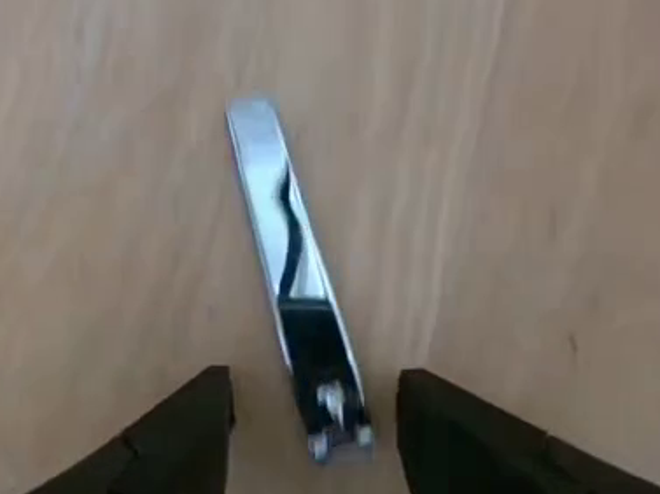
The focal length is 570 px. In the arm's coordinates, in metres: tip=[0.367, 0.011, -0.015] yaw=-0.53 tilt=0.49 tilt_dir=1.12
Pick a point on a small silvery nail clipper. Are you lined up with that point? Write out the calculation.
Small silvery nail clipper: pixel (293, 272)
Where the gripper would land: (309, 385)
Offset right in the image ≈ -0.003 m
Offset up in the image ≈ 0.019 m
Image right, in the arm's axes = (cos(yaw), sin(yaw)) = (cos(-0.53), sin(-0.53)) = (0.863, -0.506)
Image up, in the arm's axes = (-sin(yaw), cos(yaw)) = (0.506, 0.863)
Move = offset right × image right + offset up × image up = -0.003 × (0.863, -0.506) + 0.019 × (0.506, 0.863) = (0.007, 0.018) m
Goal = tip + move = (0.367, 0.011) + (0.007, 0.018) = (0.374, 0.029) m
Length of the move = √(0.007² + 0.018²) = 0.019 m
Lined up (within 0.02 m)? 0.019 < 0.02, so yes
